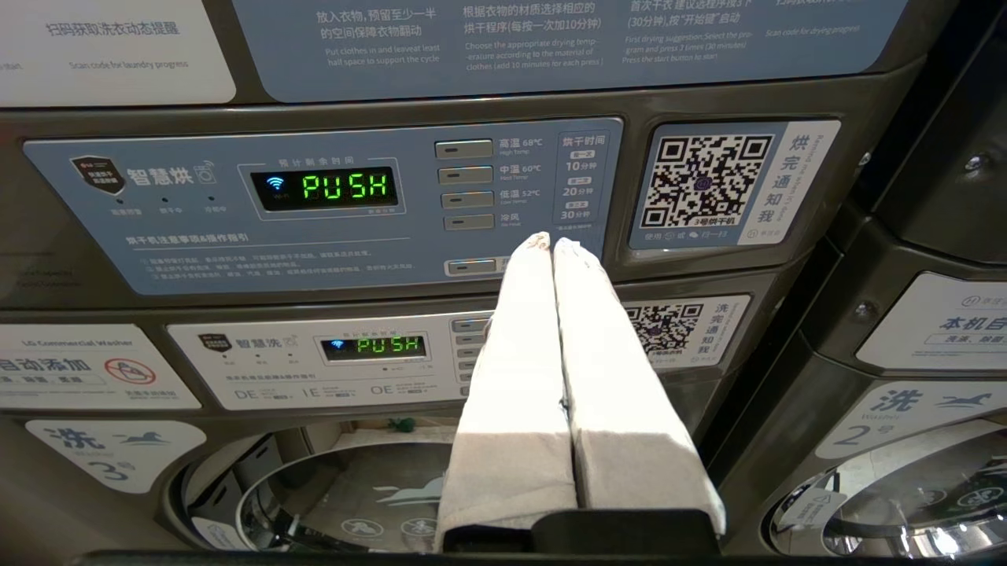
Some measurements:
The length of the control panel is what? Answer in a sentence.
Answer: I make the control panel about 28.0 centimeters.
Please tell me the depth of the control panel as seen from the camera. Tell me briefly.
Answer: Maybe 26.9 centimeters.
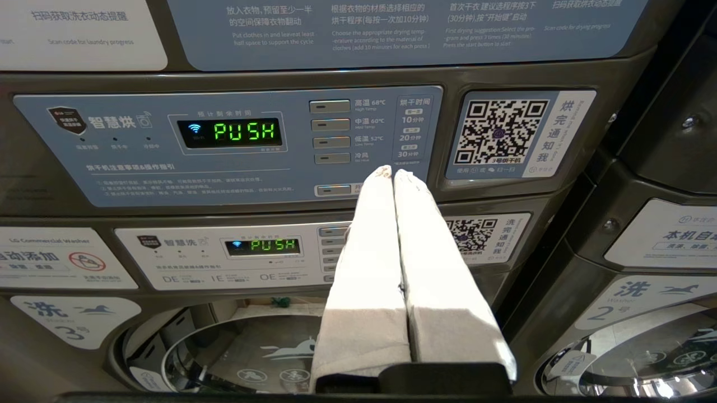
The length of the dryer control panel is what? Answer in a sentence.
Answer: I make the dryer control panel about 27.9 centimeters.
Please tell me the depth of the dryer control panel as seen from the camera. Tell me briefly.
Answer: Maybe 26.7 centimeters.
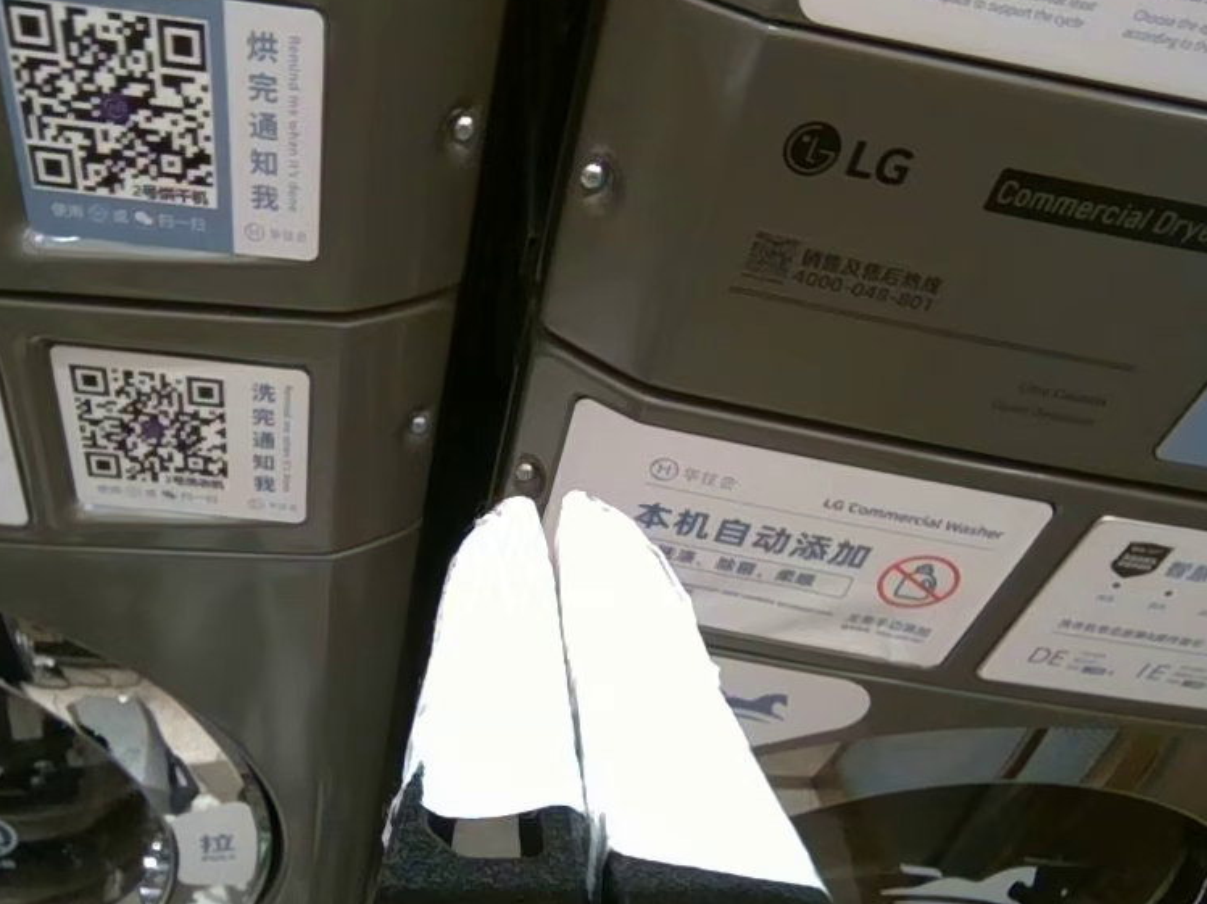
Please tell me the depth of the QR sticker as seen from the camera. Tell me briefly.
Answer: Maybe 44.0 centimeters.
